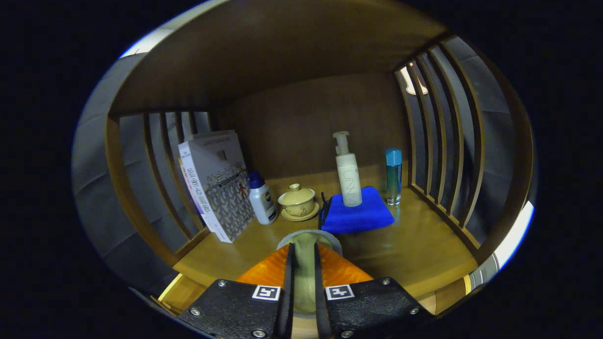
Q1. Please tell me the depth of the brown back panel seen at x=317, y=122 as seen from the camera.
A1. 375 mm

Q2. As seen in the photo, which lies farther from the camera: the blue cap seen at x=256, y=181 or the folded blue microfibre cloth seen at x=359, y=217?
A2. the blue cap

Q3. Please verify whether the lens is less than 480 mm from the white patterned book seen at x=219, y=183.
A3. yes

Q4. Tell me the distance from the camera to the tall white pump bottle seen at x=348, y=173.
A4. 314 mm

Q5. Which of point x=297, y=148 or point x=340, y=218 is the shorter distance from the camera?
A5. point x=340, y=218

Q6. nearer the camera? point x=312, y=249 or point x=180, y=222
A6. point x=312, y=249

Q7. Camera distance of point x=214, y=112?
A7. 408 mm

